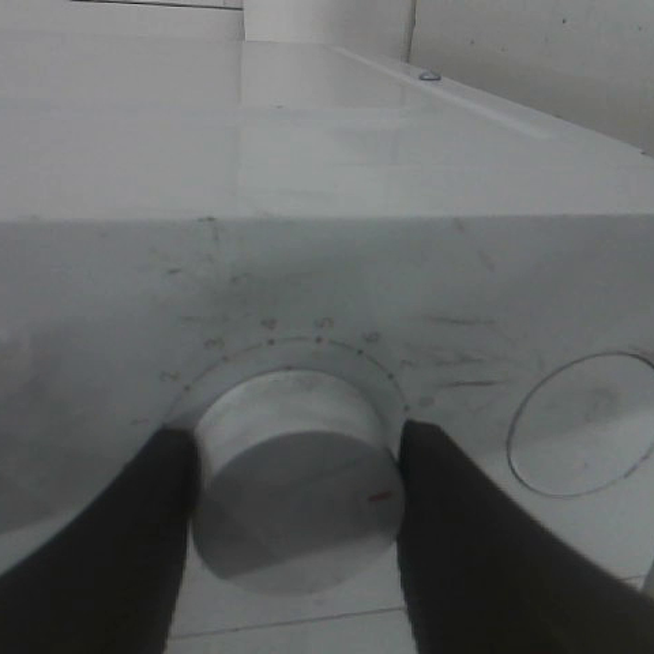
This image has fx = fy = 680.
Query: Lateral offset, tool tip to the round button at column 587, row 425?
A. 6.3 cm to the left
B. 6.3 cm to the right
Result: B
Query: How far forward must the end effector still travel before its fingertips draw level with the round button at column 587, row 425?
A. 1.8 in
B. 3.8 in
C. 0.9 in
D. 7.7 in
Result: C
